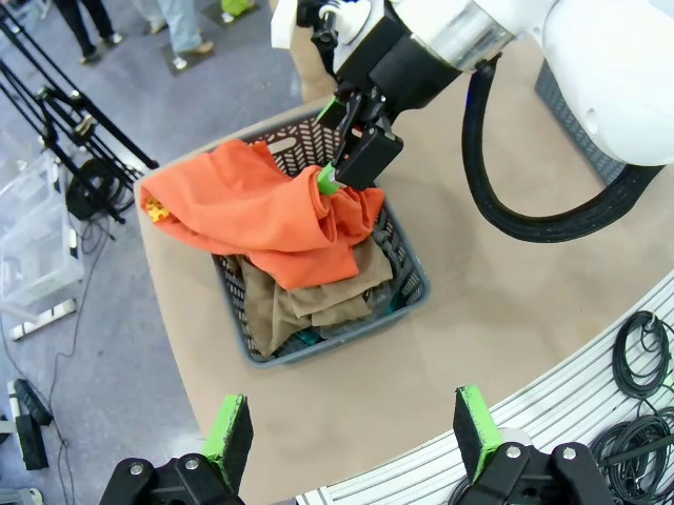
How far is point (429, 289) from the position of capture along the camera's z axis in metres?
0.416

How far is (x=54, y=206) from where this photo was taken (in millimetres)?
1480

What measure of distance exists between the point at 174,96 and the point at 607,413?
2250 millimetres

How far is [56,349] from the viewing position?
1417 mm

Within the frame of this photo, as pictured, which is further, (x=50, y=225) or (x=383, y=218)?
(x=50, y=225)

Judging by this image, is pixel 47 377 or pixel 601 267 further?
pixel 47 377

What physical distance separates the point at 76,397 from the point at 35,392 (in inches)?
12.00

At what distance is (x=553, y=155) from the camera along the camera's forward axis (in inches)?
23.77

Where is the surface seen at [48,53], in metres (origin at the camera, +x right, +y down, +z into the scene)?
(-2.438, -1.800, 2.092)

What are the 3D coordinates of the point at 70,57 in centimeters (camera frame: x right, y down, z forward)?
(-207.5, -161.8, 203.5)

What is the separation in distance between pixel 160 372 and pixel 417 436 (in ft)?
4.051

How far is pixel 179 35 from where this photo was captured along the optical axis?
5.446 feet

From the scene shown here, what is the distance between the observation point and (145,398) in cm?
134.9

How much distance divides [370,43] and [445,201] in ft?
1.293

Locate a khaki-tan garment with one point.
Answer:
(304,300)

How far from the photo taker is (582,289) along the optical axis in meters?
0.532

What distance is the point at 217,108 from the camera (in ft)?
5.698

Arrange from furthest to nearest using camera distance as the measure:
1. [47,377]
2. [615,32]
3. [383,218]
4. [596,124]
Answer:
[47,377] > [383,218] > [596,124] > [615,32]
